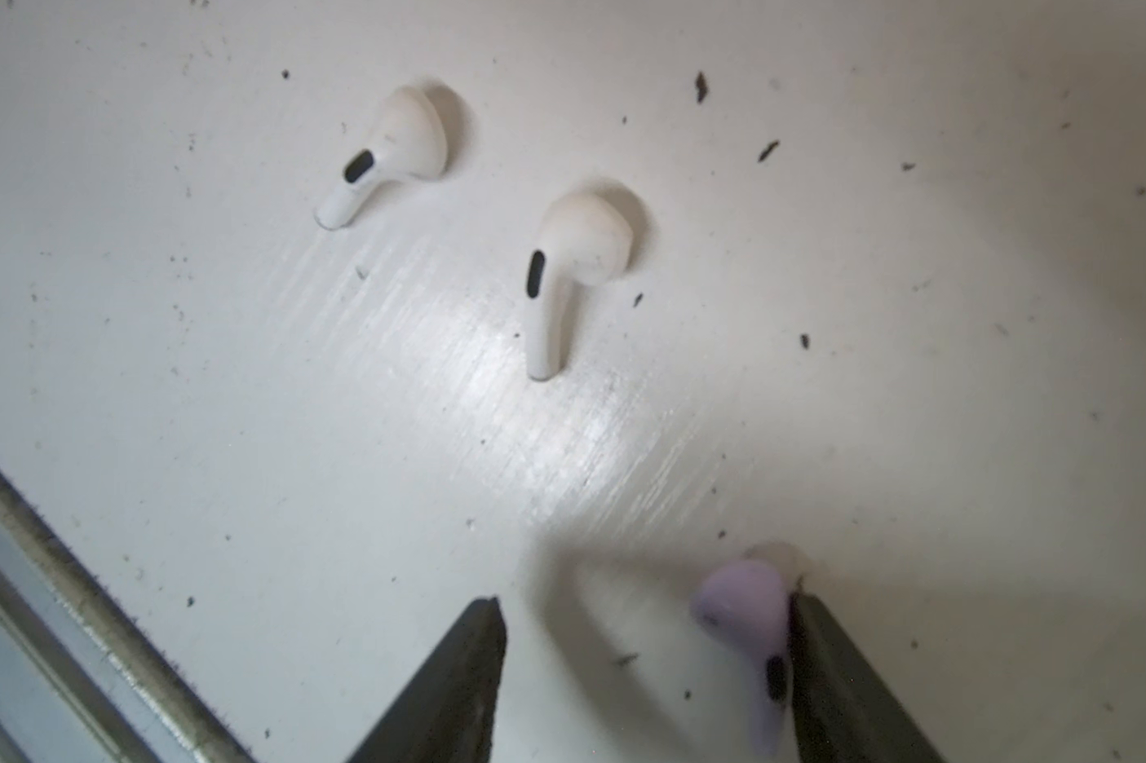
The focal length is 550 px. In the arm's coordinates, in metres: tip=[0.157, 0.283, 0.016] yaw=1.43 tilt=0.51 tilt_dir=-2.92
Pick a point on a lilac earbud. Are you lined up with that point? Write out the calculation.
Lilac earbud: at (740, 602)
Spot straight below the gripper: (645, 604)
Error right in the image: about 0.017 m
Error up in the image: about 0.005 m
Image right, in the arm's axes = (cos(yaw), sin(yaw)) = (cos(1.43), sin(1.43)) = (0.140, 0.990)
Image up, in the arm's axes = (-sin(yaw), cos(yaw)) = (-0.990, 0.140)
Move = error right * image right + error up * image up = 0.017 * (0.140, 0.990) + 0.005 * (-0.990, 0.140) = (-0.003, 0.018) m
New position = tip + move = (0.157, 0.283) + (-0.003, 0.018) = (0.154, 0.301) m
Length of the move = sqrt((-0.003)^2 + 0.018^2) = 0.018 m
Lined up (within 0.02 m)? 0.018 < 0.02, so yes
